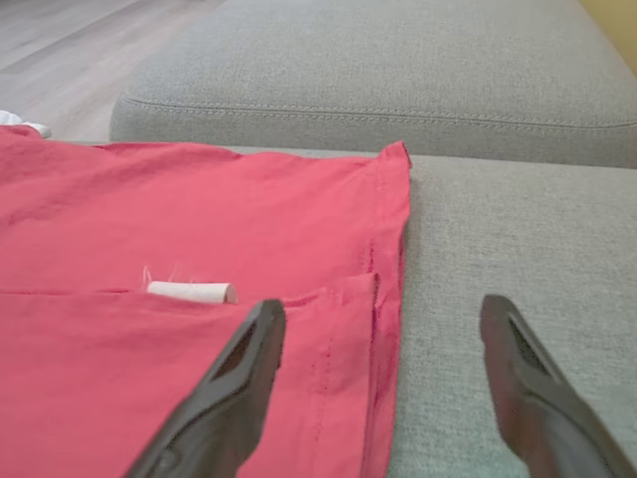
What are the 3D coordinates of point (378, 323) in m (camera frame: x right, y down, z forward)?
(0.021, 0.029, 0.164)

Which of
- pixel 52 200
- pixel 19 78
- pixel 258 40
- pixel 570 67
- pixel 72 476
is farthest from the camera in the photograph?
pixel 19 78

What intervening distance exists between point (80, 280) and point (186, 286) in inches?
1.88

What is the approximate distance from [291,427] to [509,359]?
75mm

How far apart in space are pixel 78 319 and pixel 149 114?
35.3 cm

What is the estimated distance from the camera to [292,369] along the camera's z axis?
151 millimetres

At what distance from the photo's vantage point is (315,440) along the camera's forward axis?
0.13 m

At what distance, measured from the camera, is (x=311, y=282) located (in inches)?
7.41

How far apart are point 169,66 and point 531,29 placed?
0.39 m

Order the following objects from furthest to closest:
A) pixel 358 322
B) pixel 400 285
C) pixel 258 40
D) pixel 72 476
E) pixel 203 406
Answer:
1. pixel 258 40
2. pixel 400 285
3. pixel 358 322
4. pixel 72 476
5. pixel 203 406

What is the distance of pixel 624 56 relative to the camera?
57.6cm

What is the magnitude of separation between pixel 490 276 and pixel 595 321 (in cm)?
4.3

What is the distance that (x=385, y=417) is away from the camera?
13.9 cm

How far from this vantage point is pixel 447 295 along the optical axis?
18.4cm

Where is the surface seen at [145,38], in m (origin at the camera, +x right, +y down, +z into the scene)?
(-0.591, -0.692, 1.819)

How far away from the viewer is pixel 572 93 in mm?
427

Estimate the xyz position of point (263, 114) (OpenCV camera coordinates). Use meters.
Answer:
(-0.049, -0.112, 0.462)

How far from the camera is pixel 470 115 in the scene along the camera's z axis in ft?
1.40

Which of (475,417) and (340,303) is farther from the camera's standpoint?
(340,303)

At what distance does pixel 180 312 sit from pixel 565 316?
0.14 metres

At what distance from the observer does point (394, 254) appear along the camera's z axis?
0.19 meters

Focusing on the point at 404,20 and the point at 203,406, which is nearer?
the point at 203,406

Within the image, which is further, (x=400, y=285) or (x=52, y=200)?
(x=52, y=200)
